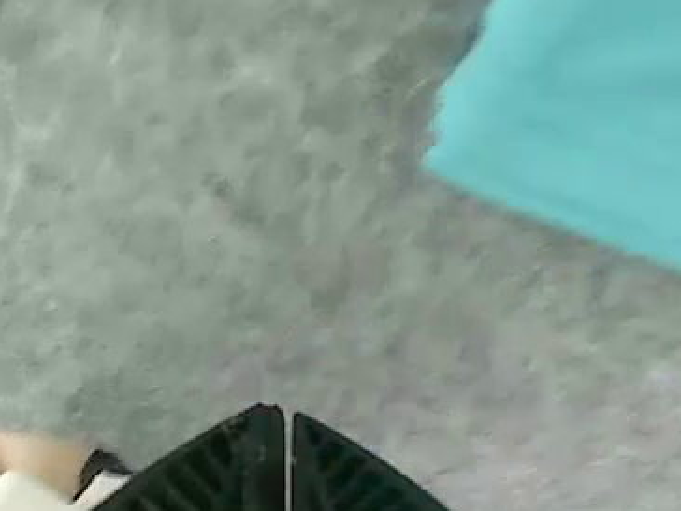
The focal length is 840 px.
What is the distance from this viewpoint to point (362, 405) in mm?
225

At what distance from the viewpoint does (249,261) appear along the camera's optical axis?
0.683ft

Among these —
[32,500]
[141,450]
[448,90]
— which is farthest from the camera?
[141,450]

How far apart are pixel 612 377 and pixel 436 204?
0.066 meters

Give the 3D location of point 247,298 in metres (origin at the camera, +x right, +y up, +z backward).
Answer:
(-0.023, -0.011, -0.213)

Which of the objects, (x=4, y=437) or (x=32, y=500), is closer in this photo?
(x=32, y=500)

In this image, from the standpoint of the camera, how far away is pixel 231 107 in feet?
0.631

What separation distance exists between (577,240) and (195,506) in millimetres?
124

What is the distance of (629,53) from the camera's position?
0.581ft

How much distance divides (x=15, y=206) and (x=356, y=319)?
0.088 meters

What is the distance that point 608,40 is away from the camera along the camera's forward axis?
0.176m

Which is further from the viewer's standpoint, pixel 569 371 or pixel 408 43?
pixel 569 371

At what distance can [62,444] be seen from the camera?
24.0cm

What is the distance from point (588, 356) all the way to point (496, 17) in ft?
0.291

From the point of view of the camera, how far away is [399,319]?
0.697 ft

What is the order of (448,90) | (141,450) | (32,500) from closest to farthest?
(448,90) < (32,500) < (141,450)

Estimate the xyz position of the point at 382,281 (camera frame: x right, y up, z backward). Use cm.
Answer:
(1.0, -0.7, -20.8)

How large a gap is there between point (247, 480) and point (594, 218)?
0.308ft

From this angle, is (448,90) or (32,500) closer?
(448,90)

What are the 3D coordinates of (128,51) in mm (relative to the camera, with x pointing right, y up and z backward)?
(-47, 45, -189)

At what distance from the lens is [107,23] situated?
0.187 metres

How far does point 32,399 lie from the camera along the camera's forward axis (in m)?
0.231

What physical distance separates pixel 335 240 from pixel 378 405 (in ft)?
0.162
